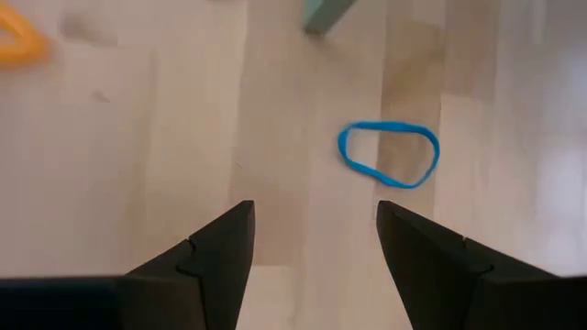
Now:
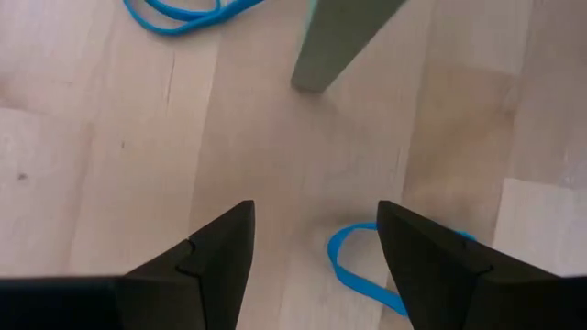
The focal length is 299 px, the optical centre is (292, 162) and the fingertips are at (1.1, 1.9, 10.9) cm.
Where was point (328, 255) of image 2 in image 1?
[339, 149]
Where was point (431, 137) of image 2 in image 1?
[395, 70]
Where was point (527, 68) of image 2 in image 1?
[449, 23]
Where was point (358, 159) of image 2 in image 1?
[351, 85]
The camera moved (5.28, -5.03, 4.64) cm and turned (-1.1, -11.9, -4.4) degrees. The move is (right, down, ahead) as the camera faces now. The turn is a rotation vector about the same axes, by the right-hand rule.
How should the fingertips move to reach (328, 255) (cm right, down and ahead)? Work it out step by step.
Same point in image 1: (339, 149)
Lens distortion: small
With the camera's turn undone = (339, 149) rotated by (1.1, 11.9, 4.4) degrees = (407, 149)
Parallax in y = 149 − 255 = -106 px
Pixels from centre = 149 − 162 = -13 px
Depth = (focal length × move down − pixels from centre × move ahead) ÷ parallax = (299 × (-5.03) − (-13) × 4.64) ÷ (-106) = (-1503.97 − (-60.32)) ÷ (-106) = -1443.65 ÷ (-106) = 13.6 cm
Right of the camera = (x − centre x) × depth ÷ focal length = (328 − 292) × 13.6 ÷ 299 = 1.6 cm
Down from the camera = (y − centre y) × depth ÷ focal length = (255 − 162) × 13.6 ÷ 299 = 4.2 cm
From the fingertips = (right, down, depth) − fingertips = (1.6, 4.2, 13.6) − (1.1, 1.9, 10.9) = (0.5, 2.3, 2.7) cm
Is that point where the fingertips would close? no
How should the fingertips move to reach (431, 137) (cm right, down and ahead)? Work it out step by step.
Same point in image 1: (395, 70)
Lens distortion: small
With the camera's turn undone = (395, 70) rotated by (1.1, 11.9, 4.4) degrees = (480, 65)
Parallax in y = 65 − 137 = -72 px
Pixels from centre = 65 − 162 = -97 px
Depth = (focal length × move down − pixels from centre × move ahead) ÷ parallax = (299 × (-5.03) − (-97) × 4.64) ÷ (-72) = (-1503.97 − (-450.08)) ÷ (-72) = -1053.89 ÷ (-72) = 14.6 cm
Right of the camera = (x − centre x) × depth ÷ focal length = (431 − 292) × 14.6 ÷ 299 = 6.8 cm
Down from the camera = (y − centre y) × depth ÷ focal length = (137 − 162) × 14.6 ÷ 299 = -1.2 cm
From the fingertips = (right, down, depth) − fingertips = (6.8, -1.2, 14.6) − (1.1, 1.9, 10.9) = (5.7, -3.1, 3.7) cm
Is that point where the fingertips would close? no
